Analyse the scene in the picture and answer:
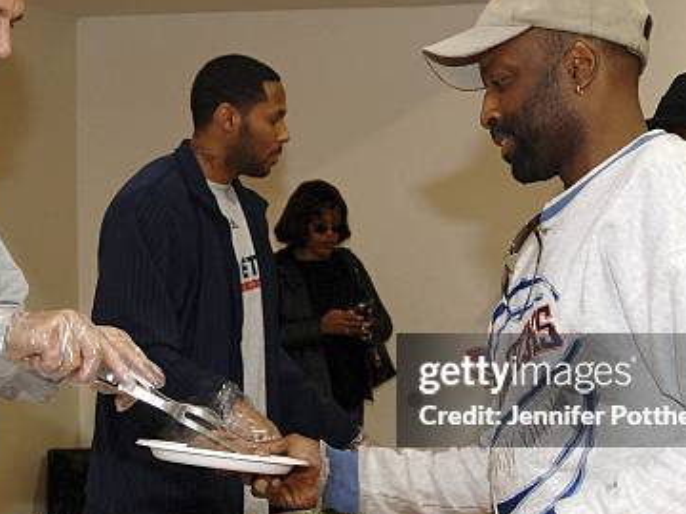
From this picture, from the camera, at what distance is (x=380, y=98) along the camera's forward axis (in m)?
6.61

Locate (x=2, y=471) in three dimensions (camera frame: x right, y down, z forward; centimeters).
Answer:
(-133, 84, 616)

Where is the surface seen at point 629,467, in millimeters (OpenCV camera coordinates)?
(303, 223, 1683)

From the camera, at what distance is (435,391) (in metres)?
2.52

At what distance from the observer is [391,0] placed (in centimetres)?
628

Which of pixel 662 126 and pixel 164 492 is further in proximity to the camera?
pixel 164 492

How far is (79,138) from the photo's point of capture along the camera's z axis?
6.92 metres

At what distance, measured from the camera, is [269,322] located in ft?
12.1

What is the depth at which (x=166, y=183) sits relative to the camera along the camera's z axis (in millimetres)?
3503

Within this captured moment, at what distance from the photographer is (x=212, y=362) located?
344 centimetres

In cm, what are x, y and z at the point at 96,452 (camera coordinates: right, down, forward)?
(-56, 44, 355)

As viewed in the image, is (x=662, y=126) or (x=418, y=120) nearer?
(x=662, y=126)

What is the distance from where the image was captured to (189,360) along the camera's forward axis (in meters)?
3.20

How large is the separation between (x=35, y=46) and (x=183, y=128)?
2.35ft

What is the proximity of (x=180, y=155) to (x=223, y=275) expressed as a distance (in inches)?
12.3

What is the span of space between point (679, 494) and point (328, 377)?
4.28m

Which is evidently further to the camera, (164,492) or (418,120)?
(418,120)

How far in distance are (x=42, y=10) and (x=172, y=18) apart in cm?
57

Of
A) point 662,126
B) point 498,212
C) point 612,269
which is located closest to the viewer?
point 612,269

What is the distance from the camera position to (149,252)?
3393 millimetres

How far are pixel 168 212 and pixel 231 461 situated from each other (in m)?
1.44

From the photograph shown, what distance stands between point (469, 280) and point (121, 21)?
1902 millimetres

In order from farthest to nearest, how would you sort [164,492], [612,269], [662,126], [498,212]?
[498,212]
[164,492]
[662,126]
[612,269]
